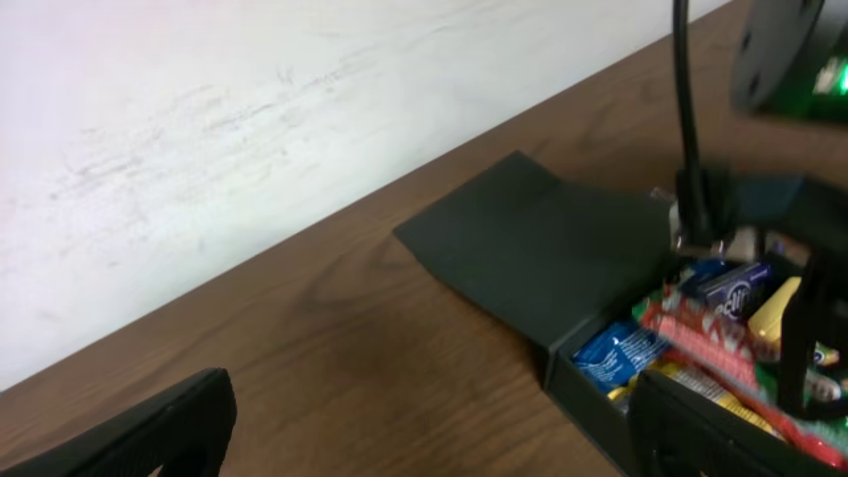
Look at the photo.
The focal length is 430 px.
How far laterally do the gripper fingers have to travel to be aligned with the blue packet @ <626, 346>, in m? Roughly is fine. Tell me briefly. Answer: Probably 0.16 m to the right.
how far till the fingertips are even with the blue packet @ <626, 346>
(in m) Roughly is fine. Answer in a sentence. Answer: That'd be 0.20 m.
